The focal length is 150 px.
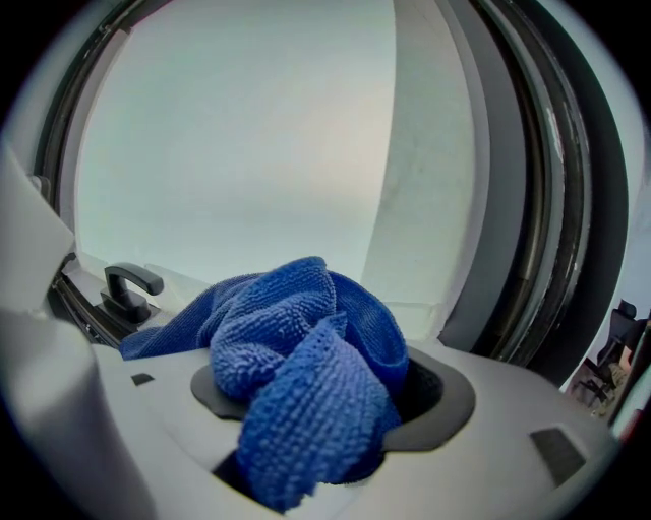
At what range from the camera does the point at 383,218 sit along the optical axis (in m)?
0.115

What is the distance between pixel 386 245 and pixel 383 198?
37mm

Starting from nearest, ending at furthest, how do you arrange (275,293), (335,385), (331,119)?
1. (335,385)
2. (275,293)
3. (331,119)

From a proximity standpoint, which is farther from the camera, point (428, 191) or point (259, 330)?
point (428, 191)

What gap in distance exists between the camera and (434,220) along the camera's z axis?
4.36 inches

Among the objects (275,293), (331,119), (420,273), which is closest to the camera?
(275,293)

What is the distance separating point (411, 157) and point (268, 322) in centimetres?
14.6

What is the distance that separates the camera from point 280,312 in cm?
6.4

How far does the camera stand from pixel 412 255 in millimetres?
121

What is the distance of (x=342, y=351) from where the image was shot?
6.1 cm

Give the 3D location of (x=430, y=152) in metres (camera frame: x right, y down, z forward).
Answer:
(0.083, -0.087, 0.095)

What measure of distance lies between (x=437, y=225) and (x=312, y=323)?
123 millimetres

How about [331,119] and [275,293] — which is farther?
[331,119]

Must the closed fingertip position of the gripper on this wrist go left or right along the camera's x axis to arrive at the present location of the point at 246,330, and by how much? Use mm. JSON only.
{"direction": "left", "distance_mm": 27}

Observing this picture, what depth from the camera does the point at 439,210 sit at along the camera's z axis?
4.23 inches

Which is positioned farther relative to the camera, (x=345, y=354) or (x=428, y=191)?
(x=428, y=191)

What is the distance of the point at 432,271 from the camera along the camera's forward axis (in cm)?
12.3

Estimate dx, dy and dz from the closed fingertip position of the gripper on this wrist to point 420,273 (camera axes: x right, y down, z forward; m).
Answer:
(0.091, -0.041, 0.019)

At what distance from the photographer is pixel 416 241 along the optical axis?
0.385ft

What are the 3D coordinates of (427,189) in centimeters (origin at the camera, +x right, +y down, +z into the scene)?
(8.1, -5.7, 10.4)

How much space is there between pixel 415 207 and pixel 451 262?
62mm

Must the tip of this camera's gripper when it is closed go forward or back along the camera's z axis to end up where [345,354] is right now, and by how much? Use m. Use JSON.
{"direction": "back", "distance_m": 0.046}

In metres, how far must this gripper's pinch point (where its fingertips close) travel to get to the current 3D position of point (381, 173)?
0.130

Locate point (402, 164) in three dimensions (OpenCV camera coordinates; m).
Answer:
(0.058, -0.075, 0.101)

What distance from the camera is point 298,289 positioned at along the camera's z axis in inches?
2.97

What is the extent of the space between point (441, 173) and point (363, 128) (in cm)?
7.2
